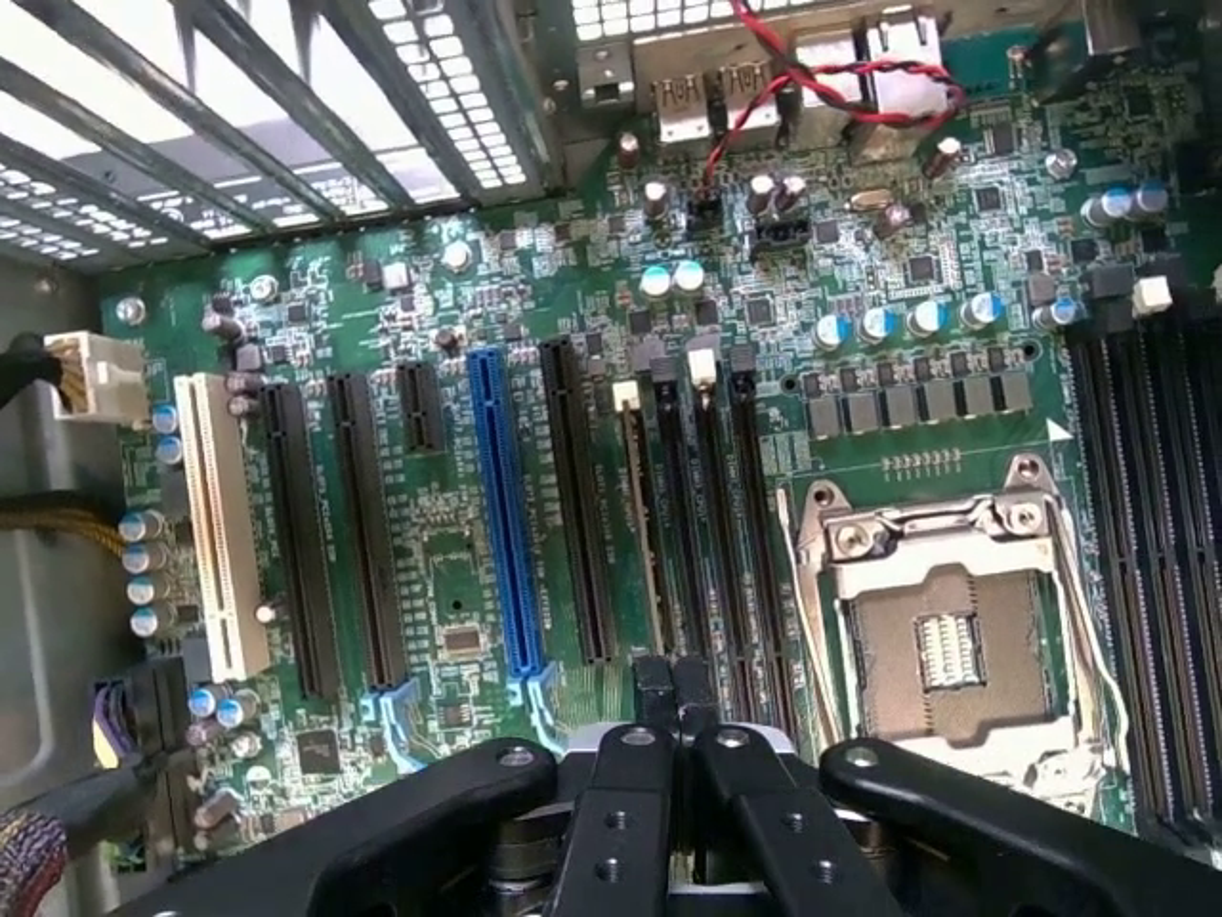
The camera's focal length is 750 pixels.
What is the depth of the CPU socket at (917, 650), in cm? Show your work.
Real size ~ 7.4 cm
Opposite edges: (814, 663), (1094, 628)
Size in the image = sqrt((1094 - 814)**2 + (663 - 628)**2) = 282 px
Depth = focal length * real size / size in the image = 750 * 7.4 / 282 = 19.7 cm
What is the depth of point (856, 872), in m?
0.08
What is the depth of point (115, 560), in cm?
21.8
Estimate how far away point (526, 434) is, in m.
0.21
